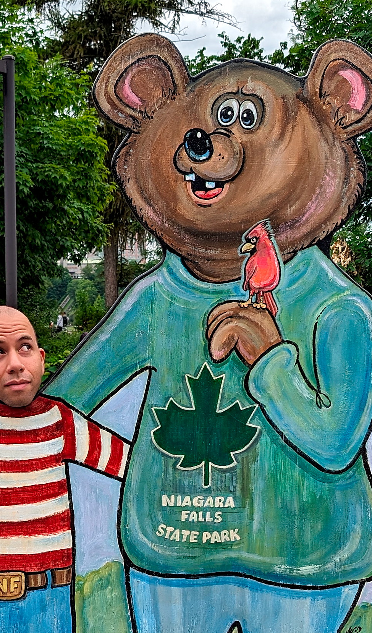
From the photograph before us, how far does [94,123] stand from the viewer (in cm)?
1517

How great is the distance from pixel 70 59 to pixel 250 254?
61.7 ft

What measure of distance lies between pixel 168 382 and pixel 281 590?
83 cm

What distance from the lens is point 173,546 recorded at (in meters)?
2.72

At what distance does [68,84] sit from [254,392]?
42.4 ft

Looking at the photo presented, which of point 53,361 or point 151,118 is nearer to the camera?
point 151,118

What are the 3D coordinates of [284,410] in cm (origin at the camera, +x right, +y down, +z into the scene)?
(34, 32, 275)

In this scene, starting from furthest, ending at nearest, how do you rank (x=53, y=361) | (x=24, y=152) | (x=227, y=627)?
(x=24, y=152), (x=53, y=361), (x=227, y=627)

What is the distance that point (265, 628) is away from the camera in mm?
2730

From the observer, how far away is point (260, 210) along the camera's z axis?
277cm

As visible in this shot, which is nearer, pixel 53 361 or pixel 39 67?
pixel 53 361

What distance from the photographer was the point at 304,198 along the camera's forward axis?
9.14 ft

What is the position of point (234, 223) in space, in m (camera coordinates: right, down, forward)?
(0.16, -0.30, 2.76)

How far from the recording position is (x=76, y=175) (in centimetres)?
1448

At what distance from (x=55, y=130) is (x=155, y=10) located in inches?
330

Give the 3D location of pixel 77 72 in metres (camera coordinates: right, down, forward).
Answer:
(-2.44, -5.39, 18.91)

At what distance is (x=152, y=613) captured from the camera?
269 centimetres

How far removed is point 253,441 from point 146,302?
23.5 inches

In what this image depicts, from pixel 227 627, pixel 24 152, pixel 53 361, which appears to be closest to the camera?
pixel 227 627

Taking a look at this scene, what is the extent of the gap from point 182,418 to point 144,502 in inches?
12.4

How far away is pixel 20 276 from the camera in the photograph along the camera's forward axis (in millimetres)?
15761

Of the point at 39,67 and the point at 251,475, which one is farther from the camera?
the point at 39,67

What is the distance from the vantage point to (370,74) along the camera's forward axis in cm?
279
